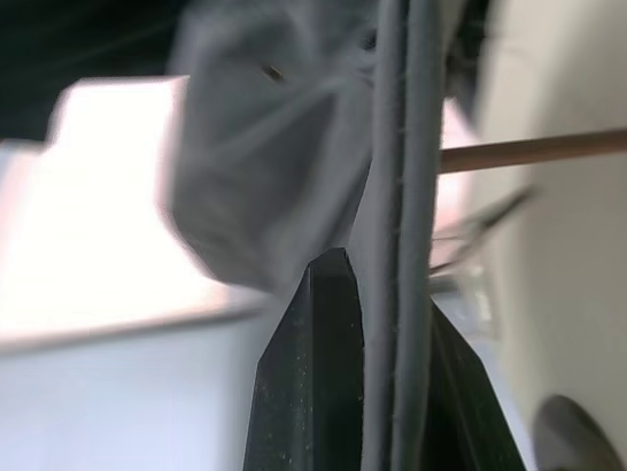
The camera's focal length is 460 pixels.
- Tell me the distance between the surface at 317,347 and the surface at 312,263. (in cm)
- The distance is about 2.0 centimeters.
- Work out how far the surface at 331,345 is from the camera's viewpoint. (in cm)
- Looks like 6.4 centimeters.
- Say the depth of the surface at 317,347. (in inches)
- I'd say 2.5 inches.
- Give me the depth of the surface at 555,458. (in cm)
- Somewhere near 46.9 centimeters.
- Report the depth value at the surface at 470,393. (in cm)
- 6.5 centimeters from the camera.
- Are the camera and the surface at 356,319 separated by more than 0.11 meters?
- No
